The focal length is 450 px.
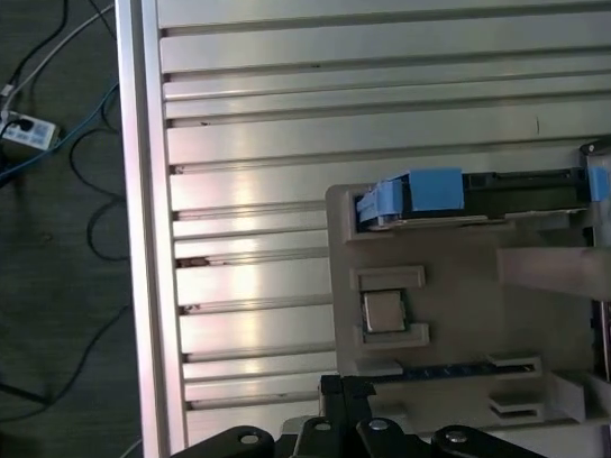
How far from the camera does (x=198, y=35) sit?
387 mm

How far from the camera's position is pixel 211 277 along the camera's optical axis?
37.9cm

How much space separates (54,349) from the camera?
47.37 inches

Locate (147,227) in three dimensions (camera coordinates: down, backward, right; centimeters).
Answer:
(-0.1, -38.0, -13.4)

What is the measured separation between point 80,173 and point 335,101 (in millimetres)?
1057

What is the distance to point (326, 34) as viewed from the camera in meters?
0.387

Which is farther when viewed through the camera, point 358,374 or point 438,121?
point 438,121

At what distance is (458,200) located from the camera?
0.220 m

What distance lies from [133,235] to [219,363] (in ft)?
0.427

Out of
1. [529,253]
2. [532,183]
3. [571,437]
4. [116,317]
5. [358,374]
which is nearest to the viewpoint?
[532,183]

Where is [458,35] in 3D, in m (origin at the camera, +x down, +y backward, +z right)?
(-0.171, -0.386, 0.135)

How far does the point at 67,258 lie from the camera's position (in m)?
1.213

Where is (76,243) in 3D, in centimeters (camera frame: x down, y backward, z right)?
(3.8, -121.5, -62.0)

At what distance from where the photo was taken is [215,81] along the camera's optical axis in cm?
38.5

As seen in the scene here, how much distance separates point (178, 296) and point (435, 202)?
0.245 metres

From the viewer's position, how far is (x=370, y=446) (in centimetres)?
10.6

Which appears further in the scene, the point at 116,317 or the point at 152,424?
the point at 116,317

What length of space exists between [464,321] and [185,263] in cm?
24.0

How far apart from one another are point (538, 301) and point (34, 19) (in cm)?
144.6

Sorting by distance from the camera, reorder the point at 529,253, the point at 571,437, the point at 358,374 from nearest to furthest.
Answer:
the point at 529,253, the point at 358,374, the point at 571,437

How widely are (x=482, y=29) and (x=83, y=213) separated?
113.6cm

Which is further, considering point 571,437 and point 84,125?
point 84,125

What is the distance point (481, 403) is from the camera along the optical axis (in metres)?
0.368
